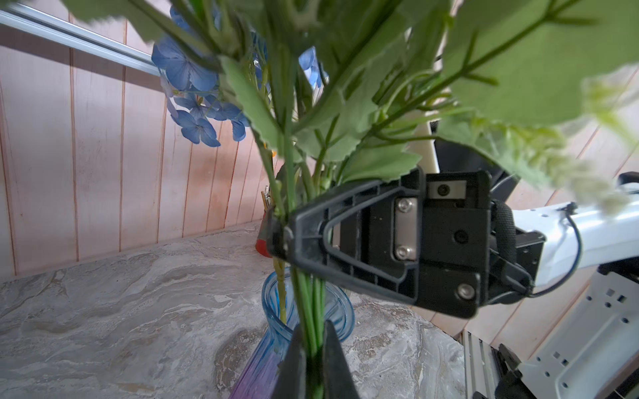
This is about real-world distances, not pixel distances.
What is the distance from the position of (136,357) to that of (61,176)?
0.326 m

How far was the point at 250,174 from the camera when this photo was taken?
0.756m

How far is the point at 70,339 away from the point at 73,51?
41.6cm

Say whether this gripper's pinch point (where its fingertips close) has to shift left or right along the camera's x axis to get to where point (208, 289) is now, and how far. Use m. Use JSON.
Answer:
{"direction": "left", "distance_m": 0.227}

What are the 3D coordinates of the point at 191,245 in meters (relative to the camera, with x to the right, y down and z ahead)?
(-0.319, 0.098, 0.590)

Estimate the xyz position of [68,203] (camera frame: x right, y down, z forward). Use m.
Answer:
(-0.457, -0.005, 0.417)

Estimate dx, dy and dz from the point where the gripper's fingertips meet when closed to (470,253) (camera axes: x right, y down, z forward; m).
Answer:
(0.083, -0.027, 0.023)

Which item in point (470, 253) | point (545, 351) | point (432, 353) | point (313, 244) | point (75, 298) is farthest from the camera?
point (432, 353)

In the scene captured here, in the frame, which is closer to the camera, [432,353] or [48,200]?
[48,200]

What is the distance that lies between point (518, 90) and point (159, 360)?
1.547ft

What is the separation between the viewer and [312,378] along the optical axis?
81 millimetres

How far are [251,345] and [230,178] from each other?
1.490ft

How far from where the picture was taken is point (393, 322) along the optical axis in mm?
596

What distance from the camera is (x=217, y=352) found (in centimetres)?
37.8

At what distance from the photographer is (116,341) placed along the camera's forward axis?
342mm

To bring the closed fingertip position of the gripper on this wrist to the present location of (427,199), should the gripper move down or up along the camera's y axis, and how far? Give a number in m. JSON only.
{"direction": "up", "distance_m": 0.054}

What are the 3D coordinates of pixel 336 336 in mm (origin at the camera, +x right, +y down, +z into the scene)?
(9, 45, 82)

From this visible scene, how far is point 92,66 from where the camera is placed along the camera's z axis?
0.378 metres

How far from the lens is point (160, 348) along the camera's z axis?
0.354 meters

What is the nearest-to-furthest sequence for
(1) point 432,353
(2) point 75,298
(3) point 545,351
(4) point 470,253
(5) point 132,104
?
(4) point 470,253 < (3) point 545,351 < (2) point 75,298 < (5) point 132,104 < (1) point 432,353

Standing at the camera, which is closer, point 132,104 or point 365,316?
point 132,104

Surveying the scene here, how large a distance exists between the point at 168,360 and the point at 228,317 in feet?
0.381

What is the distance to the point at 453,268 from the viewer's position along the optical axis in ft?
0.399

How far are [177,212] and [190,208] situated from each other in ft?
0.108

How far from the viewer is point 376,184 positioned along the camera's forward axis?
101 mm

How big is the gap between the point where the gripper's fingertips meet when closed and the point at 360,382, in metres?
0.423

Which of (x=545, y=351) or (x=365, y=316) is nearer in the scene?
(x=545, y=351)
